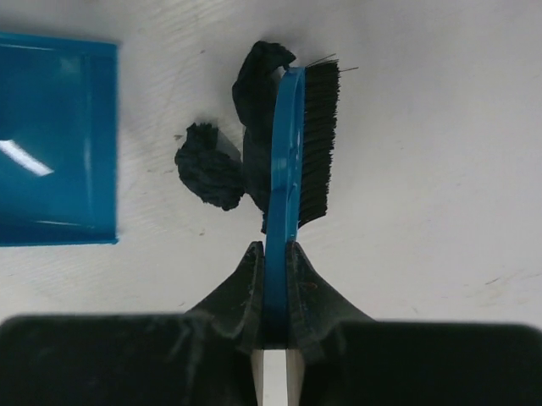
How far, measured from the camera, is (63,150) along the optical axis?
0.710 feet

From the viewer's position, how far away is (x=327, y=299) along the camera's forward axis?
0.09m

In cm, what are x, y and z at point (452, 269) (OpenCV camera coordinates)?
(14.9, 5.5, 29.5)

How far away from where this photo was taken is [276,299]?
0.09 m

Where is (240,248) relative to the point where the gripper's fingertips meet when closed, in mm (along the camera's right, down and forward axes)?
(-24, 14, 116)

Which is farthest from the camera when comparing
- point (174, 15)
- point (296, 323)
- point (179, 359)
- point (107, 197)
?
point (107, 197)

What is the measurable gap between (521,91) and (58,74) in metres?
0.27

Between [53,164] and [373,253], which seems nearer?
[53,164]

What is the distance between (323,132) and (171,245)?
13.2cm

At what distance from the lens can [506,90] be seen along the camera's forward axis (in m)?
0.22

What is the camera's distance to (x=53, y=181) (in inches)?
8.91

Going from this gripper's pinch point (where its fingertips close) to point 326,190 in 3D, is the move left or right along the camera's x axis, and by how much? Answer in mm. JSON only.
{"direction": "right", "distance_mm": 34}

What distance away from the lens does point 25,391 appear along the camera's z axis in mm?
30

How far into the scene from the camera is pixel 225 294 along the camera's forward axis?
3.52 inches

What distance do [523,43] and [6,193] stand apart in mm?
320

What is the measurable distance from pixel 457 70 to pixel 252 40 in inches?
4.70

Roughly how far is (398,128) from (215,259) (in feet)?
0.51

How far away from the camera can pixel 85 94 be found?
0.20 meters

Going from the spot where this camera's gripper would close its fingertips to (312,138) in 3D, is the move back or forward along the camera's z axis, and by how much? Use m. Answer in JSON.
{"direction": "forward", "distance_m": 0.065}

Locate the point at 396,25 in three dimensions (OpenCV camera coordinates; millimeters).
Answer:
(68, -95, 194)

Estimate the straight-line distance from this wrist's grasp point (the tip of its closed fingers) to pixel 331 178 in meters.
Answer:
0.10

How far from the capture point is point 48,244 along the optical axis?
248 mm

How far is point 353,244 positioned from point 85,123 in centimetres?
19.4

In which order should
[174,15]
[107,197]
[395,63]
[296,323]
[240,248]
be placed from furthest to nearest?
[240,248]
[107,197]
[395,63]
[174,15]
[296,323]

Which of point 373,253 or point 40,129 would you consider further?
point 373,253

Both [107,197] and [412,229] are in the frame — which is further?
[412,229]

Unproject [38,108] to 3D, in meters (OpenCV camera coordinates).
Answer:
(-0.128, -0.052, 0.203)
